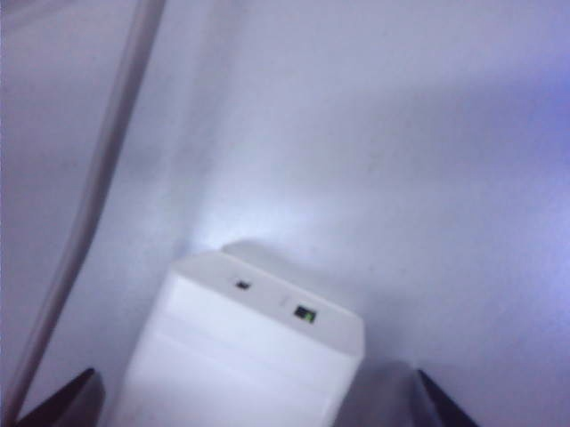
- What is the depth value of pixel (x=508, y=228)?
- Its depth is about 9.7cm.
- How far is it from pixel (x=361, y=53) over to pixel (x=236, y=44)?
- The distance is about 3.3cm.
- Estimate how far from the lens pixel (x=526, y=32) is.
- It's 9.7cm away.
